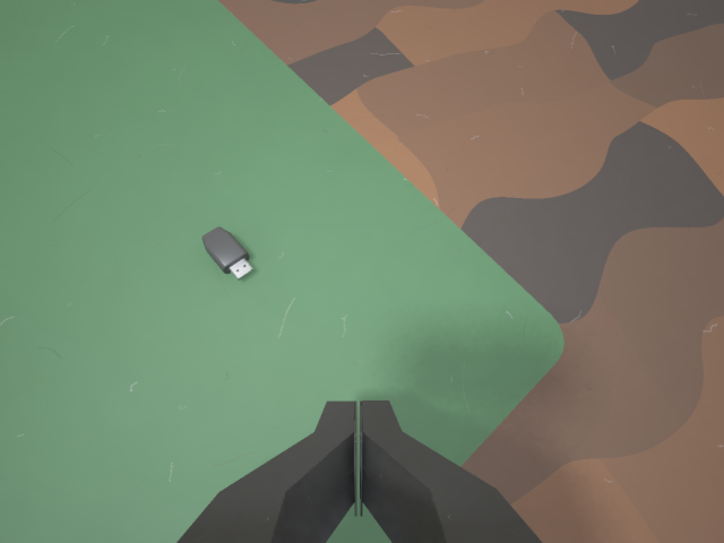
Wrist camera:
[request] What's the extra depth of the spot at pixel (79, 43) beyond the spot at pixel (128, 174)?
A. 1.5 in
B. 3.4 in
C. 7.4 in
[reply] A
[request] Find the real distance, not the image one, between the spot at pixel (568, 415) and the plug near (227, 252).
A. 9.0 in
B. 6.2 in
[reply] B
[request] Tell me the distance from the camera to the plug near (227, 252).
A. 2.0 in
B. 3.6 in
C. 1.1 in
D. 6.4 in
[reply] D
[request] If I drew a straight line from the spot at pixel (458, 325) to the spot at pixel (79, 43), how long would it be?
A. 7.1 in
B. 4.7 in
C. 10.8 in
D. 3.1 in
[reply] C
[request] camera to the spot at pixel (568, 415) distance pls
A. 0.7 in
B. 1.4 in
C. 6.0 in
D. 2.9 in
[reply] C
